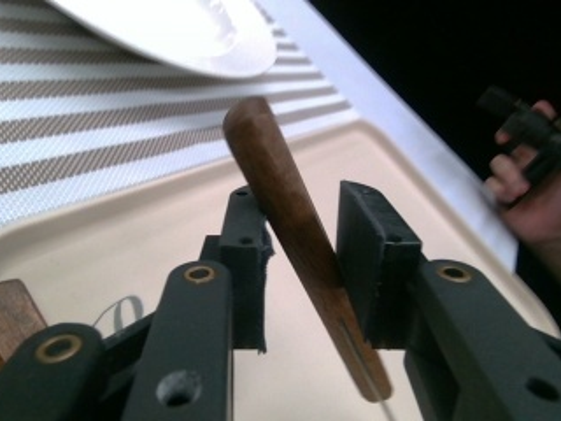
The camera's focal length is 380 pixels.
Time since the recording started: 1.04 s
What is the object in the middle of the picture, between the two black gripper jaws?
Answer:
It is a long brown piece that looks like a wooden handle.
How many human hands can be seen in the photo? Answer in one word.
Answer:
One
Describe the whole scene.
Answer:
A black two-jaw gripper is over a pale beige tray, with a brown wooden handle-like piece between its jaws. Behind the tray are a striped mat and part of a white dish. On the right, a person's hand holds something black against a dark background.
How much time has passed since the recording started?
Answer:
1.04 seconds
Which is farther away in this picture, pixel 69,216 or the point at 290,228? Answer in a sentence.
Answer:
Between pixel 69,216 and the point at 290,228, the one lying at greater depth is pixel 69,216.
